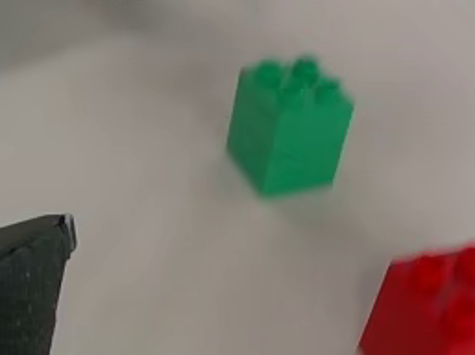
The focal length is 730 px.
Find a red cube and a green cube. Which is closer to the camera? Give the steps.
Red cube: at (448, 335), depth ≈ 18.9 cm
Green cube: at (292, 111), depth ≈ 25.6 cm
Depths: 18.9 < 25.6
Closer to the camera: red cube
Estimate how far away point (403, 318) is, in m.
0.203
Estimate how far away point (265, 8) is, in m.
0.402
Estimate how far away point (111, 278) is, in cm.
22.8
